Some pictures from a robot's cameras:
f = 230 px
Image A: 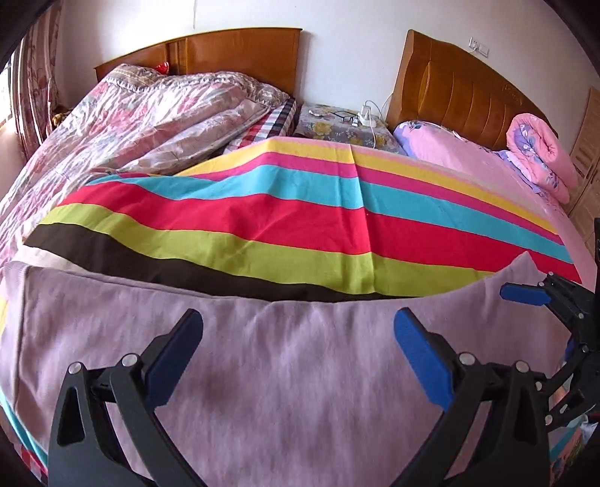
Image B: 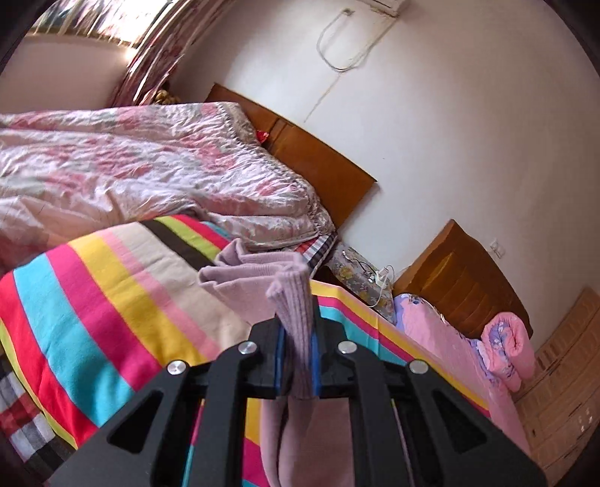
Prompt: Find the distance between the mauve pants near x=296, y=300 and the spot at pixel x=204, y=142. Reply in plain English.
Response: Close to 138.4 centimetres.

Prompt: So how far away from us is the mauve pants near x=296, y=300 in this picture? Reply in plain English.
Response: Somewhere near 9.8 centimetres.

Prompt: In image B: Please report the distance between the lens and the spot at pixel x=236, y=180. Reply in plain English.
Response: Estimated at 116.4 centimetres.

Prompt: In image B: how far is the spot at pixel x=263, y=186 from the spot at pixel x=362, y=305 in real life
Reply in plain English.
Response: Around 86.2 centimetres, point to point.

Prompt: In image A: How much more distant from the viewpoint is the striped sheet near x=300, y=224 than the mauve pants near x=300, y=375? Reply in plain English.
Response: The striped sheet near x=300, y=224 is 10.5 centimetres farther back.

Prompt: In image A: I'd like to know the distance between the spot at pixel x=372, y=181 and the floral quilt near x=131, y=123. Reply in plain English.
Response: Somewhere around 113.1 centimetres.

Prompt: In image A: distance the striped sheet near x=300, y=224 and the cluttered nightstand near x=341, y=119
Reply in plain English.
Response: Somewhere around 106.9 centimetres.

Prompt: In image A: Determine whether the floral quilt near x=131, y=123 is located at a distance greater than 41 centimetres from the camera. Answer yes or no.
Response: yes

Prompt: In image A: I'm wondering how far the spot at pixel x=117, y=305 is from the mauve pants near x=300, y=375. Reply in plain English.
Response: Best guess: 14.7 centimetres.

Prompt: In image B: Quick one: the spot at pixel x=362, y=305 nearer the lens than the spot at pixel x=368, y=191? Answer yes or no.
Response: yes

